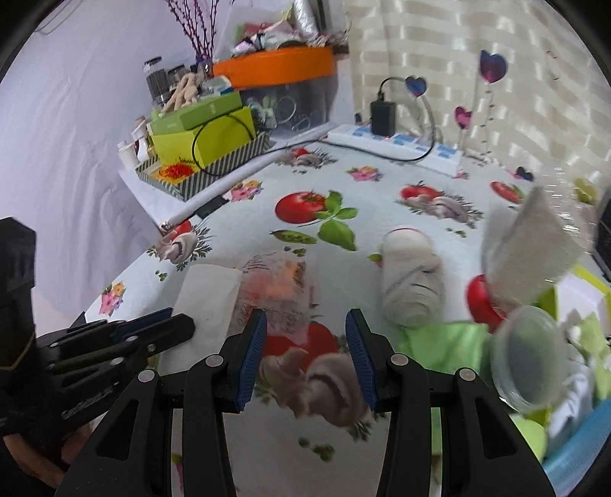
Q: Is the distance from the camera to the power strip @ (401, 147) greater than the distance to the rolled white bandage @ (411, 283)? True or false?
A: True.
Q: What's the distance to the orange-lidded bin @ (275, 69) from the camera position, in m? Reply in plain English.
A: The orange-lidded bin @ (275, 69) is at a depth of 0.350m.
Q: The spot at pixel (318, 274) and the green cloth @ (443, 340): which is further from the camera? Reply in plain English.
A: When the spot at pixel (318, 274) and the green cloth @ (443, 340) are compared by camera distance, the farther is the spot at pixel (318, 274).
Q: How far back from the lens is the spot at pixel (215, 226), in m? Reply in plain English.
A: In this image, the depth of the spot at pixel (215, 226) is roughly 0.293m.
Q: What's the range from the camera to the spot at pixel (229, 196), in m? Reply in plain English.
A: The camera is separated from the spot at pixel (229, 196) by 0.339m.
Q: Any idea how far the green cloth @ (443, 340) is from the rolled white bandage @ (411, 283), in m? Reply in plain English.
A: The straight-line distance between the green cloth @ (443, 340) and the rolled white bandage @ (411, 283) is 0.053m.
